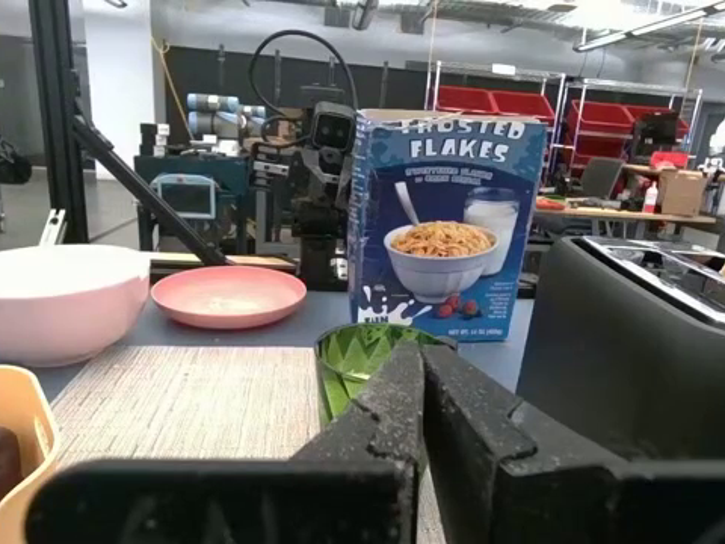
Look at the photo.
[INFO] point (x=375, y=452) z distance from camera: 5.9 cm
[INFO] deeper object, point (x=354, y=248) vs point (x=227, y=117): point (x=227, y=117)
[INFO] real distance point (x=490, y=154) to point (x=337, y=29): 426.5 cm
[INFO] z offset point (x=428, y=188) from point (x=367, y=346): 16.0 cm
